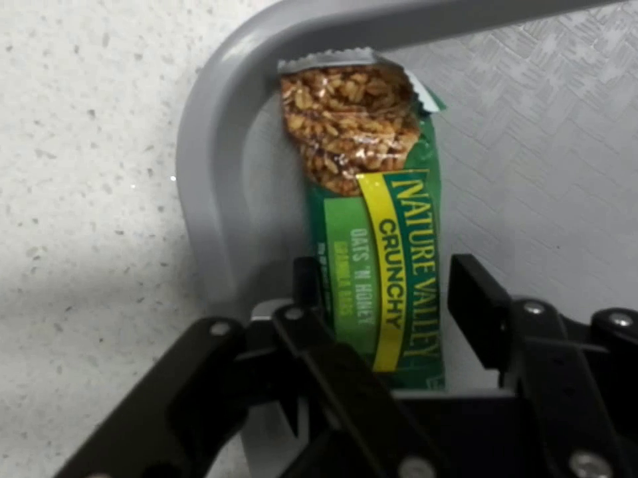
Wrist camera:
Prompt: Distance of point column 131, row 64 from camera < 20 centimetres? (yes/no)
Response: Yes

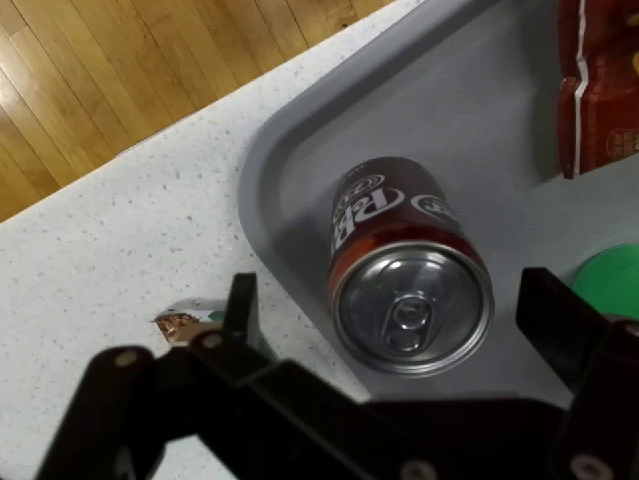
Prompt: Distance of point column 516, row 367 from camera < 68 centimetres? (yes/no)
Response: Yes

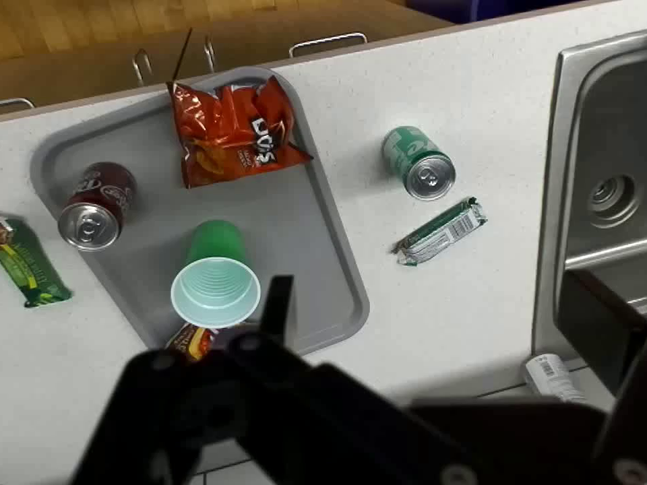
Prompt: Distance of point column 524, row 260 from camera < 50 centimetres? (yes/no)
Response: No

